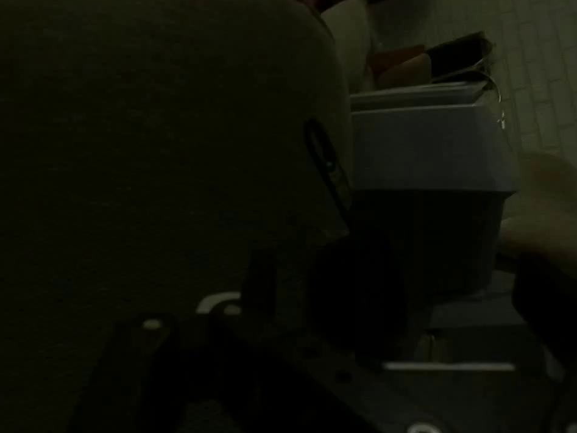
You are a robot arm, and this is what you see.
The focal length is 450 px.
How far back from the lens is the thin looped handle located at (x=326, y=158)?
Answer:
243mm
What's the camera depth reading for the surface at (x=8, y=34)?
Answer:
292mm
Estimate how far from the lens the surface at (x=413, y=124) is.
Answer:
508mm
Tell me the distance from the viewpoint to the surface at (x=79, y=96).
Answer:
271mm
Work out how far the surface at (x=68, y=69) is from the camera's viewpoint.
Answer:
278mm
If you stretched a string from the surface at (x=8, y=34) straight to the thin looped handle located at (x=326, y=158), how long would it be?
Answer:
219mm
